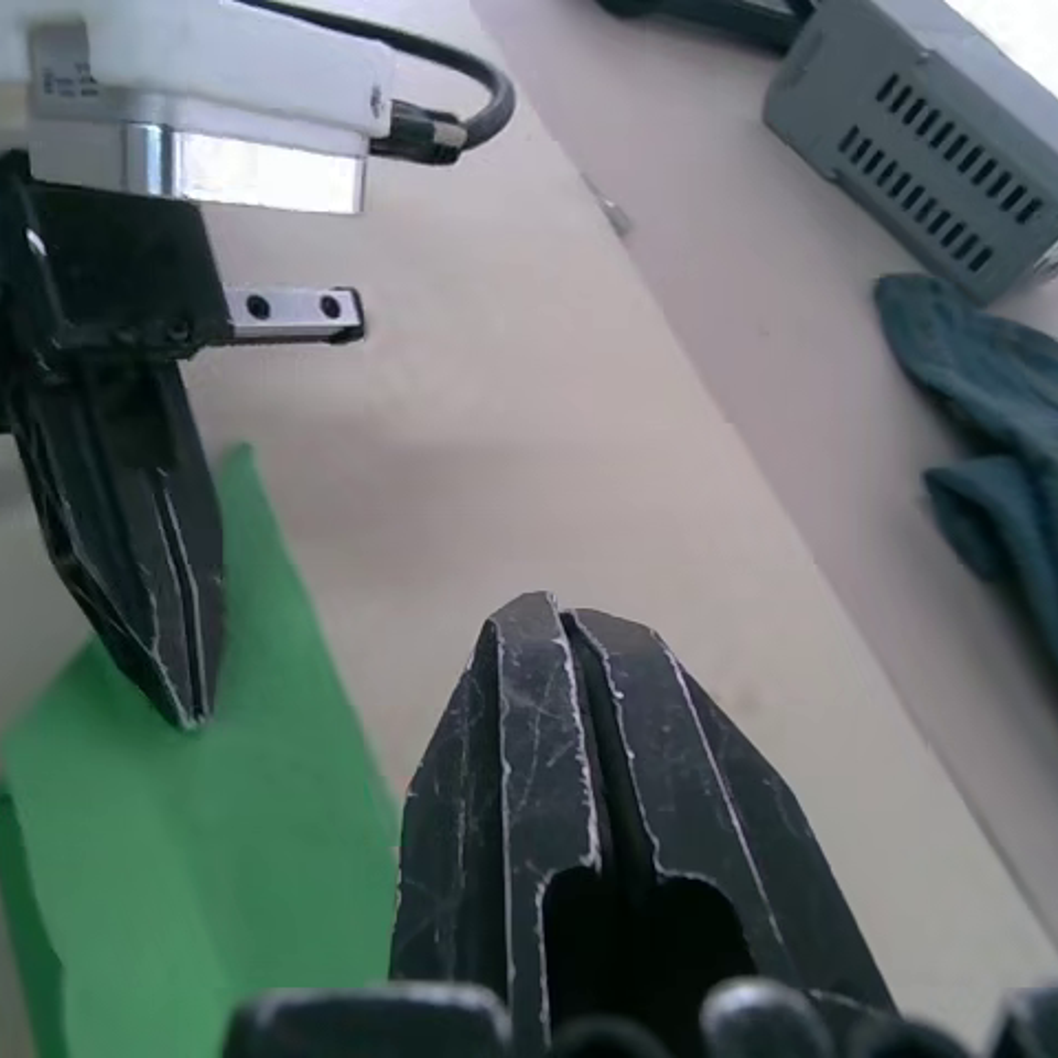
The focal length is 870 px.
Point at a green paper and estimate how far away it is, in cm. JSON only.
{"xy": [212, 869], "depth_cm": 15.9}
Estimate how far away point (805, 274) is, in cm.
42.4
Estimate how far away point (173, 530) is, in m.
0.171
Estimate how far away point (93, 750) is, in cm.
16.1
